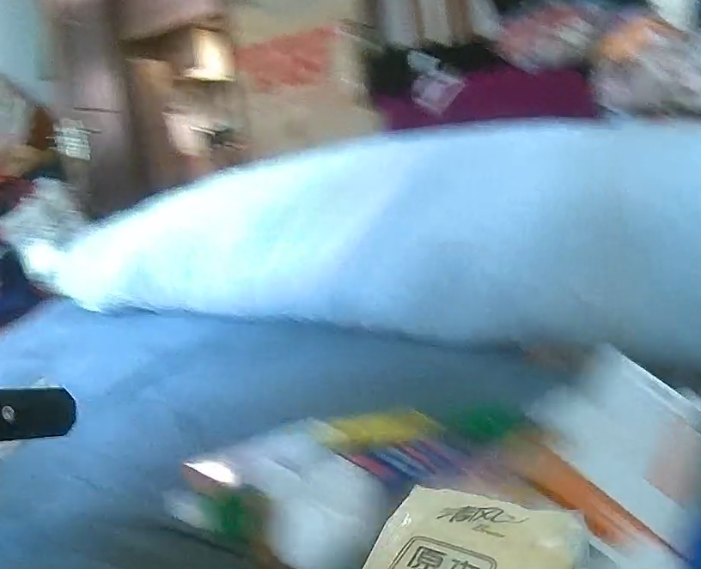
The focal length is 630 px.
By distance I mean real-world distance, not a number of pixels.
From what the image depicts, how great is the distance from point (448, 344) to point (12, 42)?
2710 millimetres

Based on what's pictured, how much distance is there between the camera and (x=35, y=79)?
8.446ft

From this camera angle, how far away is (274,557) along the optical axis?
342 millimetres

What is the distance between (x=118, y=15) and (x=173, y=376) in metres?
2.697

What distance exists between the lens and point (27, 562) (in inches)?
15.16

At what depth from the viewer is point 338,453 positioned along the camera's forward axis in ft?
1.391

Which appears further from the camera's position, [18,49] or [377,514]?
[18,49]

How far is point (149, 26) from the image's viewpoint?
278.3 centimetres

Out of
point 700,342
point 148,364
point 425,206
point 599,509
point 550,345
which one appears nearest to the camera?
point 599,509

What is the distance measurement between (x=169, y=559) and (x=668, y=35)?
5.493ft

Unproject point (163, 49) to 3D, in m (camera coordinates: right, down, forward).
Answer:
(-0.924, -1.177, 2.896)

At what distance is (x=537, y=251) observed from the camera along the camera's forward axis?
0.560 m

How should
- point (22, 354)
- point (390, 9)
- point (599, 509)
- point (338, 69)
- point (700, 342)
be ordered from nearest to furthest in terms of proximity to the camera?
point (599, 509)
point (700, 342)
point (22, 354)
point (338, 69)
point (390, 9)

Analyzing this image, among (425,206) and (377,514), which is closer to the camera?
(377,514)

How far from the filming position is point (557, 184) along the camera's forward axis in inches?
22.75

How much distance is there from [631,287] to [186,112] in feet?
9.223

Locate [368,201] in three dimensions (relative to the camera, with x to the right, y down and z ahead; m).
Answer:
(0.019, -0.095, 0.727)

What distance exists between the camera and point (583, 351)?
1.750 feet

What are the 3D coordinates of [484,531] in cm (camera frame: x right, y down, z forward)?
(2.7, 5.1, 12.3)

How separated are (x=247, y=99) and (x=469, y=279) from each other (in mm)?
1471

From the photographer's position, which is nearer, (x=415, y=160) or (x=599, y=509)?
(x=599, y=509)

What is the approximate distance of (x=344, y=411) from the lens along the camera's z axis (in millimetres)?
541

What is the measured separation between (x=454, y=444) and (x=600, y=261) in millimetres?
206
